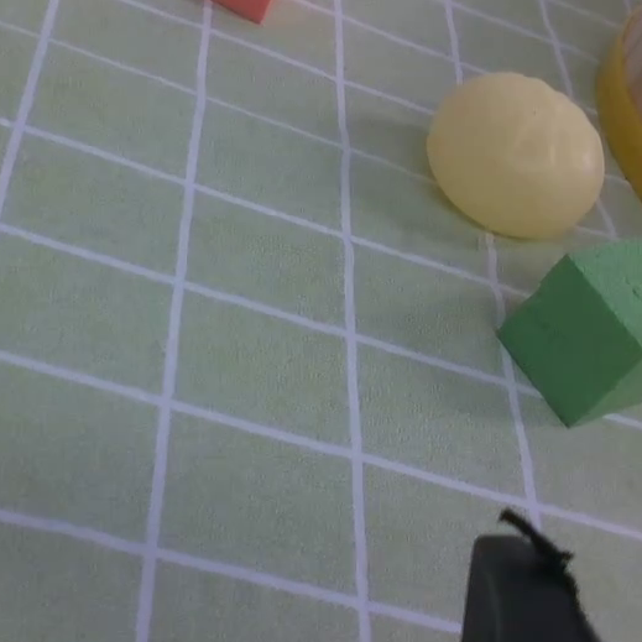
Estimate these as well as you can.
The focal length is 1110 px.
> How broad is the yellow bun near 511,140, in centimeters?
5.4
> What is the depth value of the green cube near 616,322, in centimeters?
28.1
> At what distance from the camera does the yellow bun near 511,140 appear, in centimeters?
32.8
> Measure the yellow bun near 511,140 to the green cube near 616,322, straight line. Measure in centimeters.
7.3
